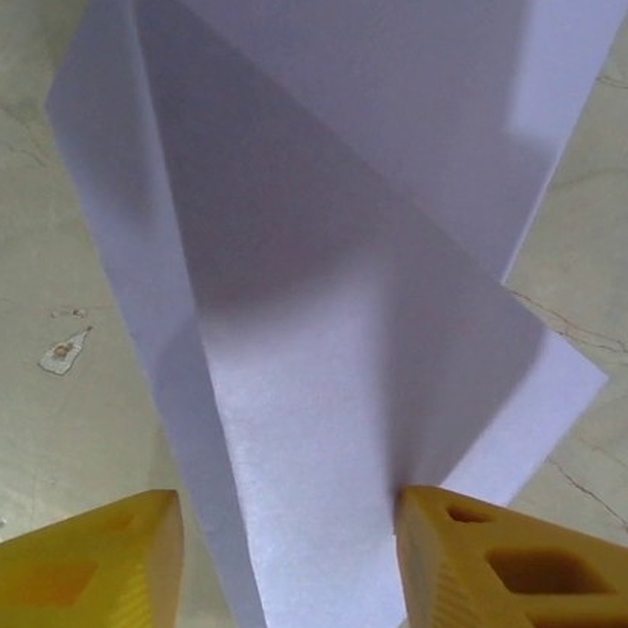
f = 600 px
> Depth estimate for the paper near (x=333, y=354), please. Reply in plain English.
The camera is 9.7cm from the paper near (x=333, y=354).
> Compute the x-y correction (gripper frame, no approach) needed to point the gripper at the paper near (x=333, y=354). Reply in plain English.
You'd move 0.7cm to the right and 2.1cm up.
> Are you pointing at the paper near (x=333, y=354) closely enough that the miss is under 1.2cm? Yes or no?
no
